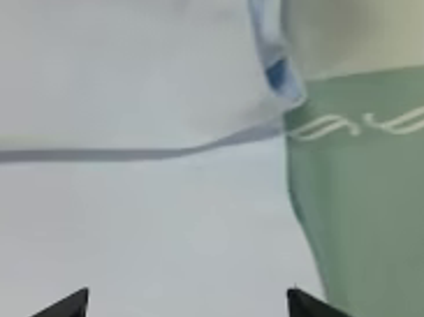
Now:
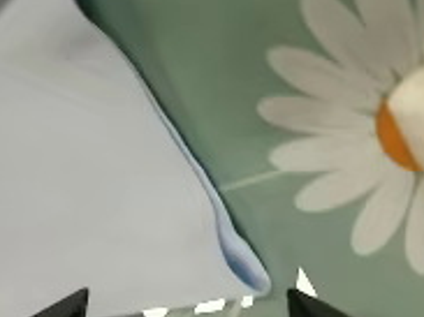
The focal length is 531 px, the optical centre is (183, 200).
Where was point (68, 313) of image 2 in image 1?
on the gripper
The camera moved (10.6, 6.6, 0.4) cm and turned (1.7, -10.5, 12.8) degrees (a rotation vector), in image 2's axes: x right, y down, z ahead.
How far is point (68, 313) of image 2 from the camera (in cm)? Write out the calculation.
Same point in image 1: it moves with the camera, so can't triangulate
Estimated depth ≈ 16.9 cm
